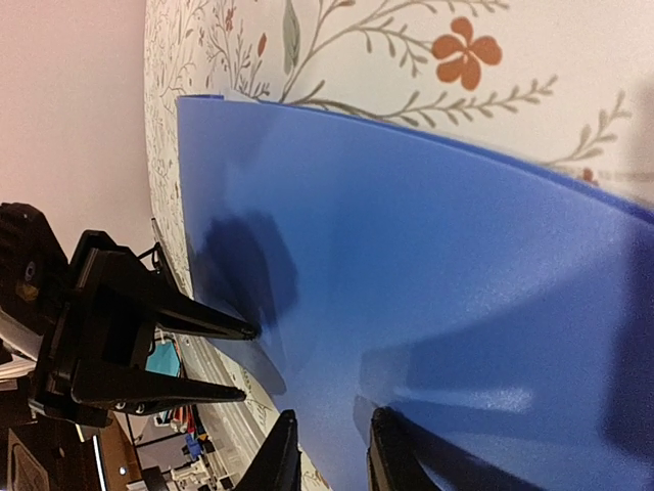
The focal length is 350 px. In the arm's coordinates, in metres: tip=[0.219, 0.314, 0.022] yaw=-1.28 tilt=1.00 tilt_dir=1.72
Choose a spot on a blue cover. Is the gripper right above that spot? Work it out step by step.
Blue cover: pixel (453, 283)
Going straight down, the gripper lands at: (363, 408)
Error right in the image ≈ 0.026 m
Error up in the image ≈ 0.053 m
Image right, in the arm's axes = (cos(yaw), sin(yaw)) = (cos(-1.28), sin(-1.28)) = (0.287, -0.958)
Image up, in the arm's axes = (-sin(yaw), cos(yaw)) = (0.958, 0.287)
Move = error right * image right + error up * image up = 0.026 * (0.287, -0.958) + 0.053 * (0.958, 0.287) = (0.058, -0.010) m
Target = tip + move = (0.219, 0.314) + (0.058, -0.010) = (0.277, 0.304) m
Distance to move = sqrt(0.058^2 + (-0.010)^2) = 0.059 m
Lined up (within 0.02 m)? 0.059 >= 0.02, so no
